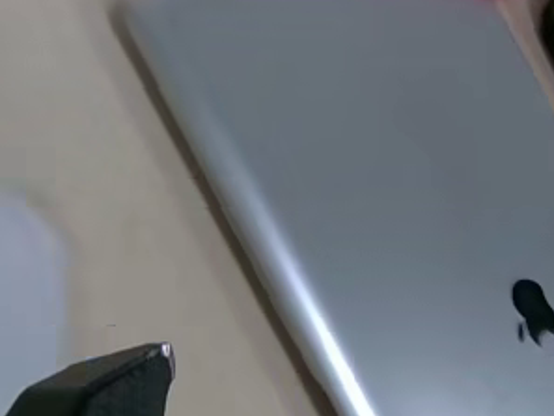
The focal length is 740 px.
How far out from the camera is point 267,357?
0.211 meters

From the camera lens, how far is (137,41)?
0.748 feet

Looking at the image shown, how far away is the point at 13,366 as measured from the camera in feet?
0.518

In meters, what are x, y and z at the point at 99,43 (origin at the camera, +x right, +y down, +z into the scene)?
(-0.052, -0.048, 0.233)

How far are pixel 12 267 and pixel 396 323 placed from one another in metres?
0.115

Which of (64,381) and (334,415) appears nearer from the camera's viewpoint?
(64,381)

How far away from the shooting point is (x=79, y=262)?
189 millimetres

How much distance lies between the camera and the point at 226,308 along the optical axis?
21.1cm

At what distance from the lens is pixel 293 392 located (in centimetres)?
21.1

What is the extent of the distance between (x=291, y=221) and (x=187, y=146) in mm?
41

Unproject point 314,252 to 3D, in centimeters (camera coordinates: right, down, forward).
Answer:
(1.1, 1.4, 21.9)

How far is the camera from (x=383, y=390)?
0.694ft

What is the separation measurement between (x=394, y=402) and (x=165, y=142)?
104mm

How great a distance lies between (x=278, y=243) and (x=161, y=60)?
0.208 feet

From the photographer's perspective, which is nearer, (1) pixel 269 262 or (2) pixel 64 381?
(2) pixel 64 381

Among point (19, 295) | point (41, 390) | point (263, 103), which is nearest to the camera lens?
point (41, 390)

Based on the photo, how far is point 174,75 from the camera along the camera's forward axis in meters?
0.223

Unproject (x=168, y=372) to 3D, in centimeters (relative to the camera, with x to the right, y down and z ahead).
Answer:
(-1.5, 2.3, 10.3)

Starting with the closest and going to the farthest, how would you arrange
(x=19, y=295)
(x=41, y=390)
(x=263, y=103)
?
(x=41, y=390)
(x=19, y=295)
(x=263, y=103)

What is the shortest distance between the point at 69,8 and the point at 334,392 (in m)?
0.138

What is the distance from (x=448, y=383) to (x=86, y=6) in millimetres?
163

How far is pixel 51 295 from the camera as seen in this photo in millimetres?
175
